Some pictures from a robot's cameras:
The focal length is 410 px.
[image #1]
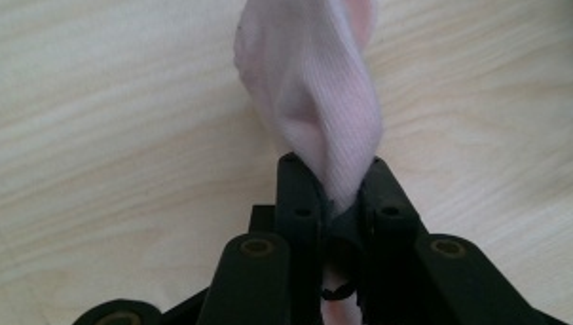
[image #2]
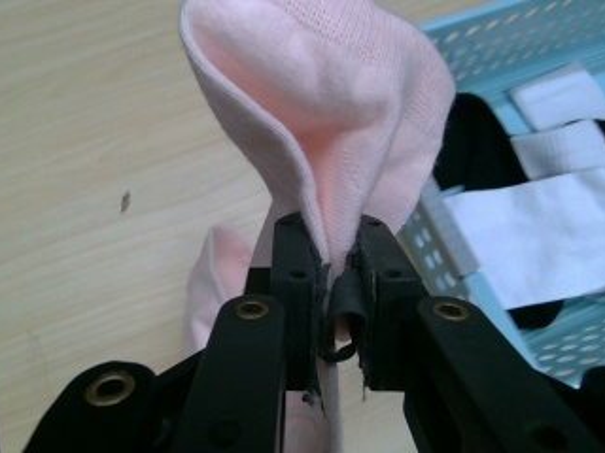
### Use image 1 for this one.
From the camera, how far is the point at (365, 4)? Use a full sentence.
The distance from the camera to the point at (365, 4) is 9.4 cm.

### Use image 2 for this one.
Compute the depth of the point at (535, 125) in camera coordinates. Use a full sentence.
Looking through the camera, the point at (535, 125) is about 32.1 cm away.

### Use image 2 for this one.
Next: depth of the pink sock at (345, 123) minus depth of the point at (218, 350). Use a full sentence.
The additional distance from the camera to the pink sock at (345, 123), beyond the point at (218, 350), is 3.4 cm.

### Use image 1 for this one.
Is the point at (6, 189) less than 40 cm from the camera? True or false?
true

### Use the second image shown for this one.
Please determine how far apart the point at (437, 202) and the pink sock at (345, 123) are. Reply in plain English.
Straight-line distance, the point at (437, 202) to the pink sock at (345, 123): 13.0 cm.

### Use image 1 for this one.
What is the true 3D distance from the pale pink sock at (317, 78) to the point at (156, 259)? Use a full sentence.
The vector from the pale pink sock at (317, 78) to the point at (156, 259) has a length of 10.6 cm.

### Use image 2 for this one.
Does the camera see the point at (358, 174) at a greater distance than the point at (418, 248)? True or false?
false

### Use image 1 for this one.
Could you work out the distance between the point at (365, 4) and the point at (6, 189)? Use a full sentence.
The point at (365, 4) and the point at (6, 189) are 14.5 cm apart.

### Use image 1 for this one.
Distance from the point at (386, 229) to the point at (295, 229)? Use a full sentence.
The actual distance between the point at (295, 229) and the point at (386, 229) is close to 1.8 cm.

